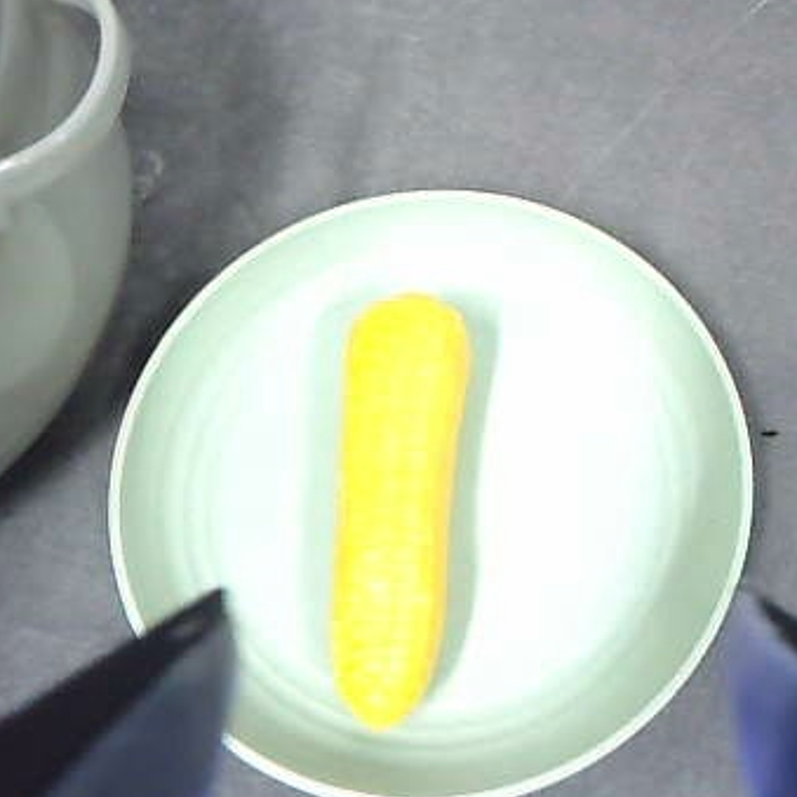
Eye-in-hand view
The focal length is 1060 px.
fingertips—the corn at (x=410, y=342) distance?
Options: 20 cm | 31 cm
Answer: 20 cm
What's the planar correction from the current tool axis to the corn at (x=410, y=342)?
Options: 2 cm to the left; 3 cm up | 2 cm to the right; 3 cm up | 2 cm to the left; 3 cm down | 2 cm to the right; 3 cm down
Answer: 2 cm to the left; 3 cm down
